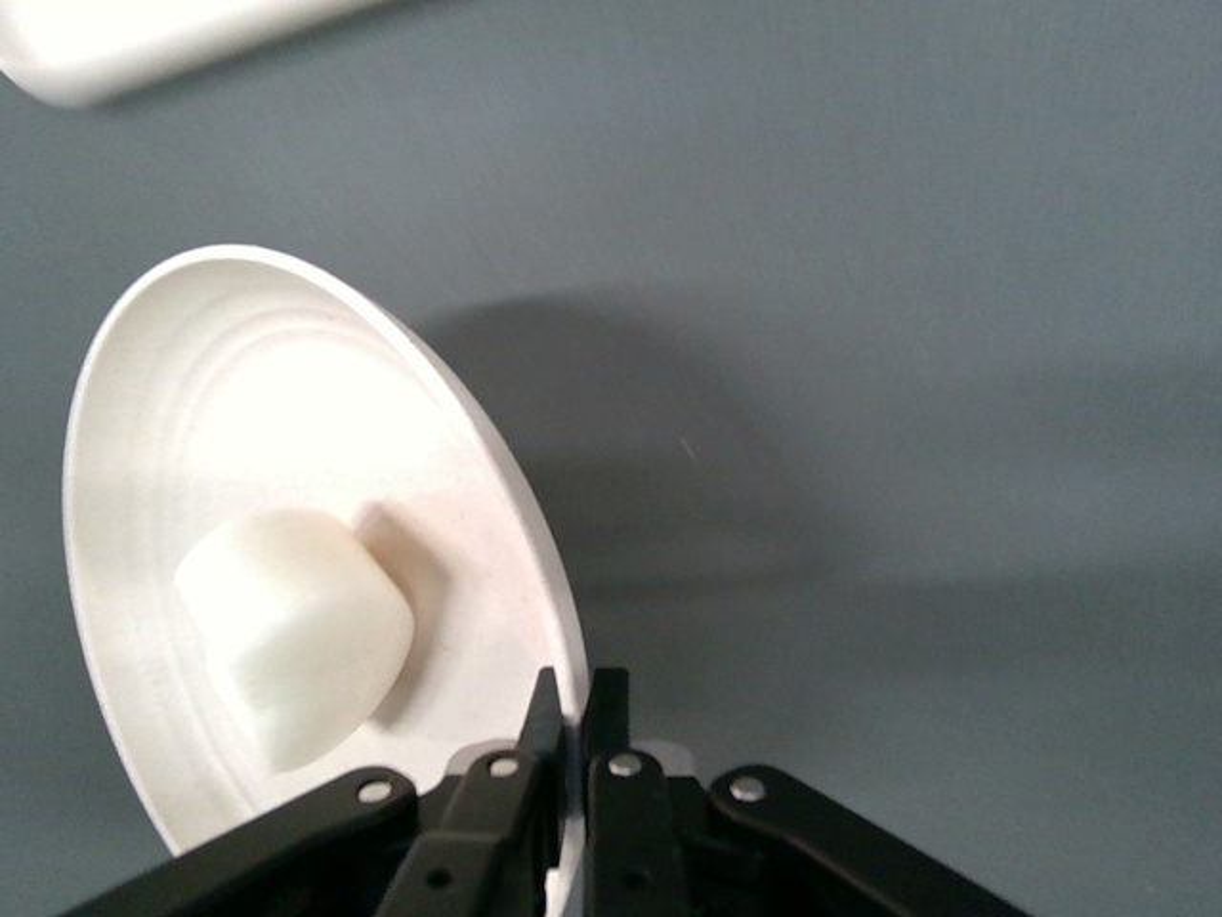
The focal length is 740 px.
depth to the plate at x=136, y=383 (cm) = 19.2
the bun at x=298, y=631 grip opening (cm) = 4.9
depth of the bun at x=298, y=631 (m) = 0.182
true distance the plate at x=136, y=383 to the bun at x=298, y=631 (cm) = 7.9
